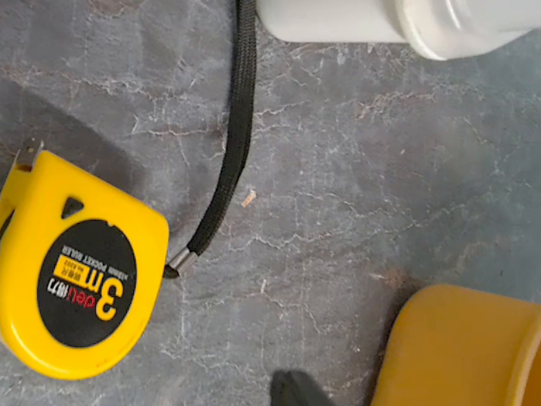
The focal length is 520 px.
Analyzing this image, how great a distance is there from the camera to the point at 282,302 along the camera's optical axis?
26.2cm

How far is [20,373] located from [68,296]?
43mm

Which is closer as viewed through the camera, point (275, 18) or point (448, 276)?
point (275, 18)

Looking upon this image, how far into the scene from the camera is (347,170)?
0.943ft

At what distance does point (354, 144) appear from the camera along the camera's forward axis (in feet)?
0.948

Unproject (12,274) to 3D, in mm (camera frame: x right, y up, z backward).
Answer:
(-67, -19, -129)

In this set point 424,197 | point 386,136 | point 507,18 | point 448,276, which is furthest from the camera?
point 448,276

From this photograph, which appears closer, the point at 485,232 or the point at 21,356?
the point at 21,356

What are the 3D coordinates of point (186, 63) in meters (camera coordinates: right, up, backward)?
(-0.031, 0.050, -0.197)

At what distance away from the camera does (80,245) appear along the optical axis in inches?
5.67

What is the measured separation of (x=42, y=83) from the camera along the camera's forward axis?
15.2 cm

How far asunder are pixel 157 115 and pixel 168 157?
0.016m

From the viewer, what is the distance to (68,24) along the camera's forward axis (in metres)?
0.156

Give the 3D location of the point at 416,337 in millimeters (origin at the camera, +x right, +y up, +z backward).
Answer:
(68, -62, -323)

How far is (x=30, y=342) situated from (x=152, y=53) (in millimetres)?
102

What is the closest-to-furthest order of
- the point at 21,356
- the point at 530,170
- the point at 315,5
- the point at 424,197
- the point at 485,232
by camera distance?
the point at 21,356 < the point at 315,5 < the point at 424,197 < the point at 485,232 < the point at 530,170

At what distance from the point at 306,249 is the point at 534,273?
0.276m

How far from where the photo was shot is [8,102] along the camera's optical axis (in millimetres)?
144

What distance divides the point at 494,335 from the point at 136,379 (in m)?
0.179

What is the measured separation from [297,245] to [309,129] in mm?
51

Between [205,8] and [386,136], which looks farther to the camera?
[386,136]

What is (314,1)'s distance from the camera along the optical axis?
19.6cm

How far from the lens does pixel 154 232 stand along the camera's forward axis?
0.168 m
